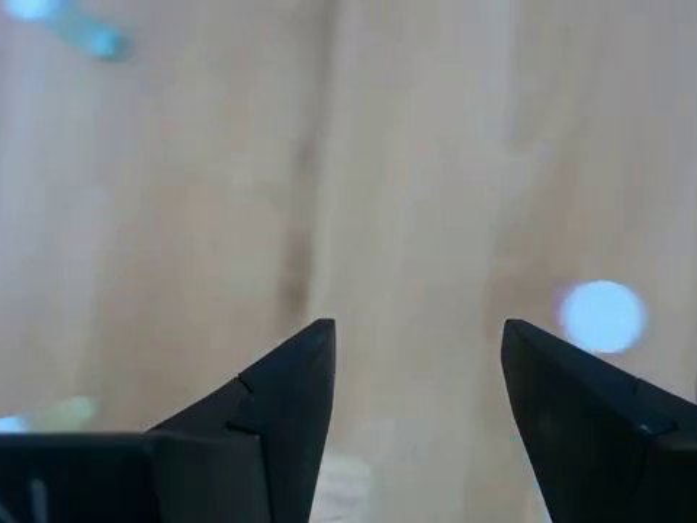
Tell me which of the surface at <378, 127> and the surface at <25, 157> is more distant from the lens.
surface at <25, 157>

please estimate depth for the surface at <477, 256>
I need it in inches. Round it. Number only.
9

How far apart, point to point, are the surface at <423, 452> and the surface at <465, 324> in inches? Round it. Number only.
3

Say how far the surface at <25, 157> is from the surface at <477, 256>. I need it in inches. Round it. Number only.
13

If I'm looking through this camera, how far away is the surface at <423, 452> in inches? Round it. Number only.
10

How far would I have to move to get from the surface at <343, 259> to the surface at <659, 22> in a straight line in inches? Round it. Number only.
8

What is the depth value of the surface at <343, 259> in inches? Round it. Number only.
10

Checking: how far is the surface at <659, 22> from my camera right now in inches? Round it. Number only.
9

